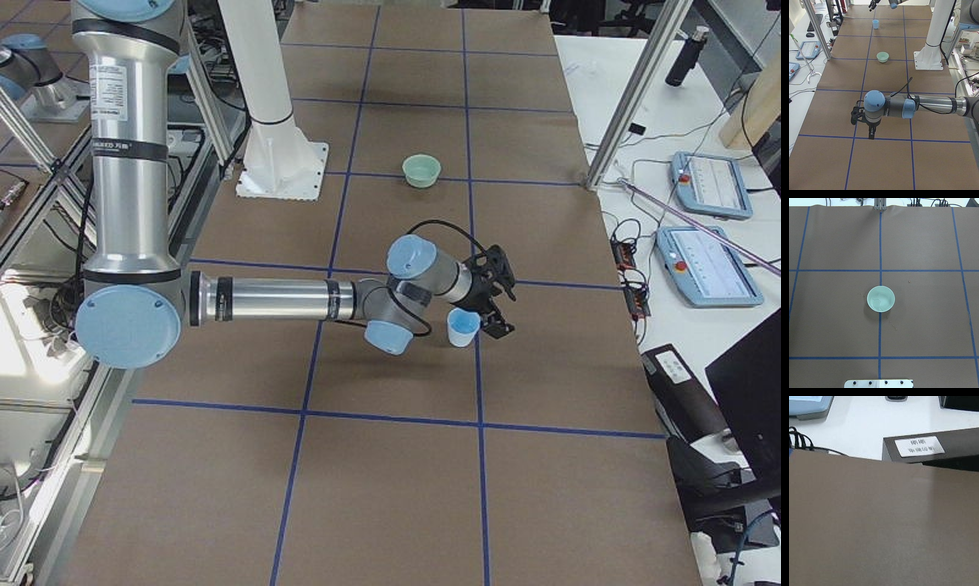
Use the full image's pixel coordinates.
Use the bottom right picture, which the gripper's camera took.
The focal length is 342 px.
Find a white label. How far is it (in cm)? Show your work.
Location: (919, 446)
Opposite edges: (897, 449), (940, 444)
Size in the image = sqrt((940 - 897)^2 + (449 - 444)^2) = 43 px
Actual size: about 7.8 cm
Depth = focal length * actual size / size in the image = 342 * 7.8 / 43 = 62.0 cm
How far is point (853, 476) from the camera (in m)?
0.518
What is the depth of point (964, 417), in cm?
78.9
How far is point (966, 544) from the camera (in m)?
0.429
